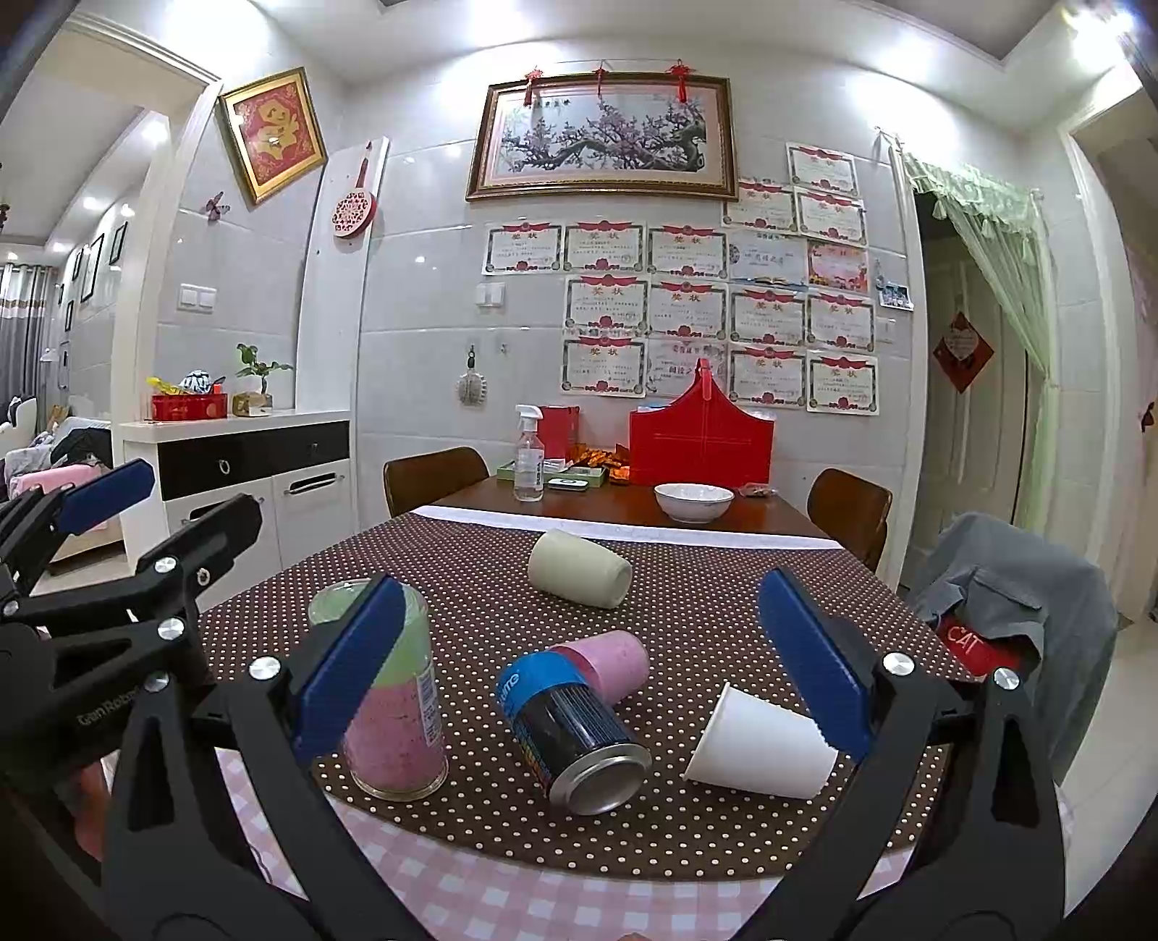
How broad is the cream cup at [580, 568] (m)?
0.074
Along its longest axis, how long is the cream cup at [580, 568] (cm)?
12.0
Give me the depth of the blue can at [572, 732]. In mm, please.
213
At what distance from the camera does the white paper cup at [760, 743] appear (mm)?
205
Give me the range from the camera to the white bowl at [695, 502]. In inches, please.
33.4
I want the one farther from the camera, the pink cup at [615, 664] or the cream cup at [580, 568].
cream cup
